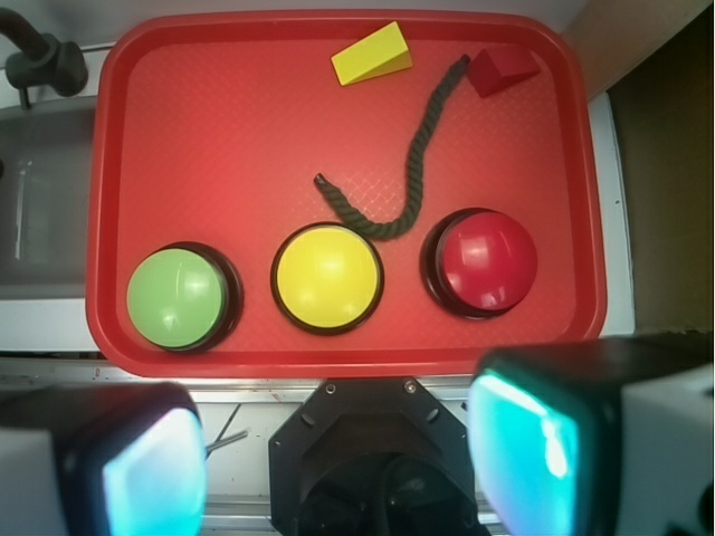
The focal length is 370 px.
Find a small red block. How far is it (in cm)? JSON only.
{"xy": [499, 72], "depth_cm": 29.1}
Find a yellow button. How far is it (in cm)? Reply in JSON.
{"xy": [327, 276], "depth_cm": 25.9}
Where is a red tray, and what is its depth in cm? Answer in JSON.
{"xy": [335, 123], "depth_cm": 30.8}
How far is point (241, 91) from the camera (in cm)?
30.9
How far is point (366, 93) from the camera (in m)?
0.31
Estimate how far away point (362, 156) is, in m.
0.31
